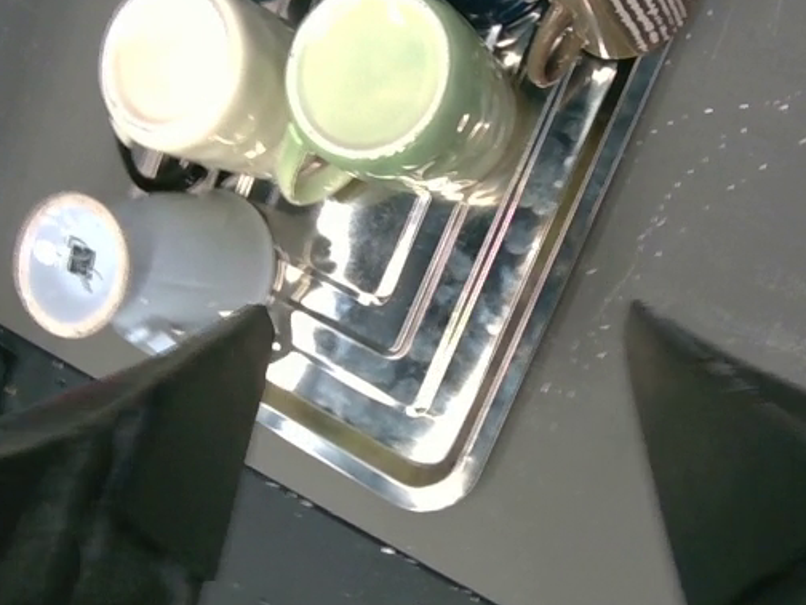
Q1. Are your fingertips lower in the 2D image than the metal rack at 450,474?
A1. no

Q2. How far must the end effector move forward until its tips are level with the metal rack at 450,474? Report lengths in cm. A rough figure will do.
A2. 3 cm

